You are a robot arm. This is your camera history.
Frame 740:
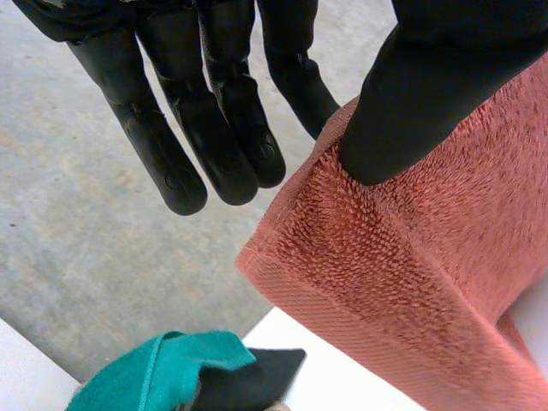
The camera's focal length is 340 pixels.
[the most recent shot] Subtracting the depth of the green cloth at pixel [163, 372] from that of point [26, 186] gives 25 cm.
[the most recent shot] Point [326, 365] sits 48 cm from the camera.
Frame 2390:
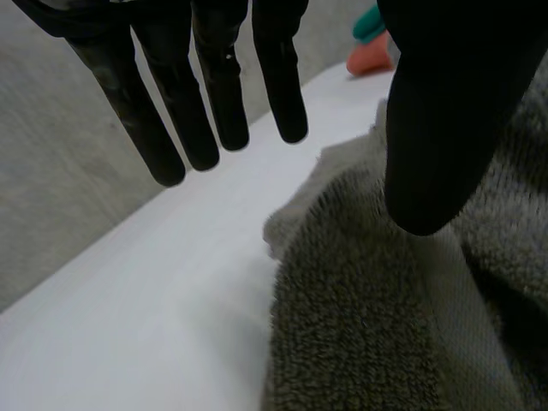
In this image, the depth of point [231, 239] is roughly 34 cm.
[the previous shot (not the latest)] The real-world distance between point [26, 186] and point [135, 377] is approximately 43 cm.
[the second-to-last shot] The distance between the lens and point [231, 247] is 71 cm.
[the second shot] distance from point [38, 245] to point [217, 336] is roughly 49 cm
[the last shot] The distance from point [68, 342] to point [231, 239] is 19 cm.
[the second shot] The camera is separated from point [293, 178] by 39 cm.
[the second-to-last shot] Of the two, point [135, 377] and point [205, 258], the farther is point [205, 258].
